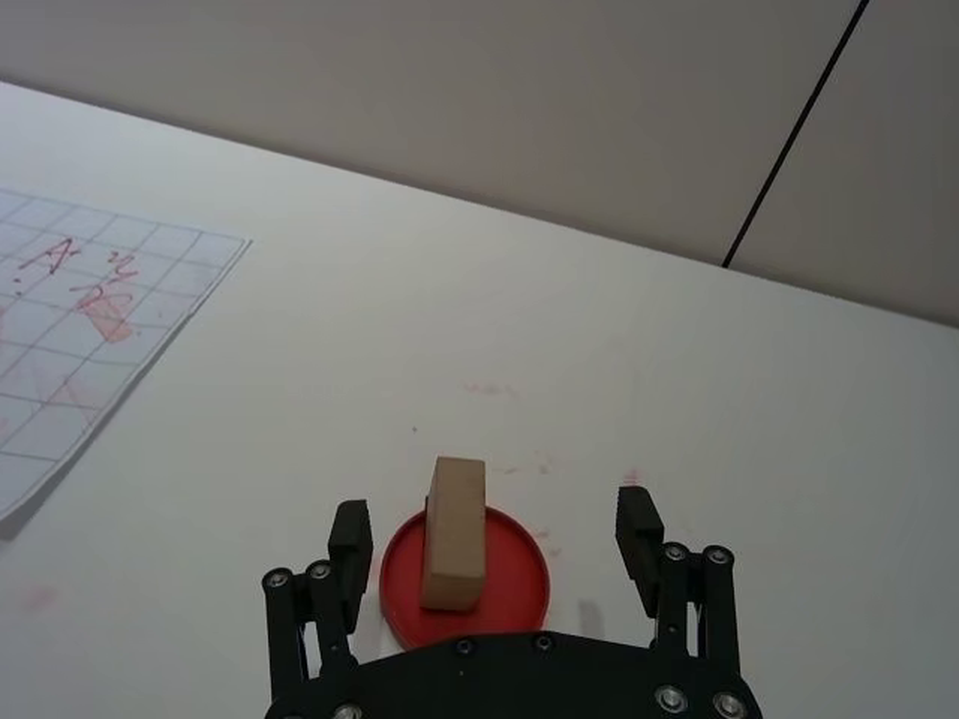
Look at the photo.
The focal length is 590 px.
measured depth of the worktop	31.8cm
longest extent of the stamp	5.5cm
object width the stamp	2.1cm
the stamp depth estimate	21.1cm
